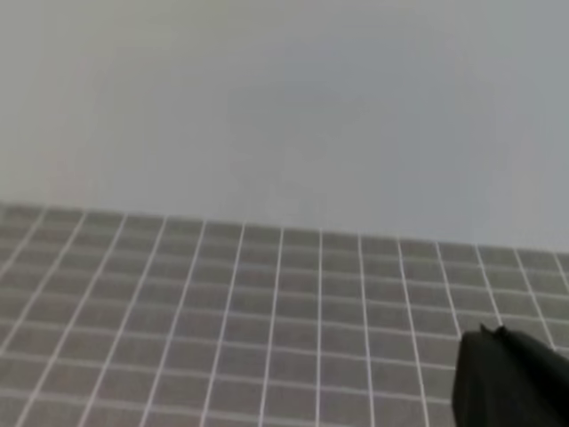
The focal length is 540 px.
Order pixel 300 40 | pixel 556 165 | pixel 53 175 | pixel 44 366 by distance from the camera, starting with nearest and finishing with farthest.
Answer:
pixel 44 366 → pixel 300 40 → pixel 556 165 → pixel 53 175

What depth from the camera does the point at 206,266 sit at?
61.0 cm

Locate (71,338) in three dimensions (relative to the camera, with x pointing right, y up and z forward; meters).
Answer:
(-0.192, -0.103, 0.514)

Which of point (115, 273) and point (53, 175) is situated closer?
point (115, 273)

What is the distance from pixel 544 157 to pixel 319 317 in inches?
11.82

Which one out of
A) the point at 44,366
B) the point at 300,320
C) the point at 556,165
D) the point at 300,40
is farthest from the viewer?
the point at 556,165

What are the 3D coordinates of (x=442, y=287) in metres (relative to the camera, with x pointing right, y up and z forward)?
(0.192, -0.067, 0.622)

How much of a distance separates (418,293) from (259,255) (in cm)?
18.6

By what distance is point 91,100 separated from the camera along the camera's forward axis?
579 mm

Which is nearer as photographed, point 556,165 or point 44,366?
point 44,366

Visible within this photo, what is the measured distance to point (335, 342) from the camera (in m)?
0.54

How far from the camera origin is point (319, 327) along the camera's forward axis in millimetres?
555

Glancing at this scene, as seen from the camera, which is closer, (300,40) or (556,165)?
(300,40)

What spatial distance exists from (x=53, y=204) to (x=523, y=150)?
0.55 m

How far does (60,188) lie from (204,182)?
0.575 ft

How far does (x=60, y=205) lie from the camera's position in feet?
2.19

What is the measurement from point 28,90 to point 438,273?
1.641 ft

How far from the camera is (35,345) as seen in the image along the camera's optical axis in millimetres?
503

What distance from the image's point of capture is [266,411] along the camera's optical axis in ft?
1.55

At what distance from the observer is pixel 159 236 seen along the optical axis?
64.2 centimetres

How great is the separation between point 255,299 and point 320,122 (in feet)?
0.66

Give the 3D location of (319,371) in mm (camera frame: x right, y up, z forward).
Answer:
(42, -134, 513)

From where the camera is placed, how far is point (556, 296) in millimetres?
630
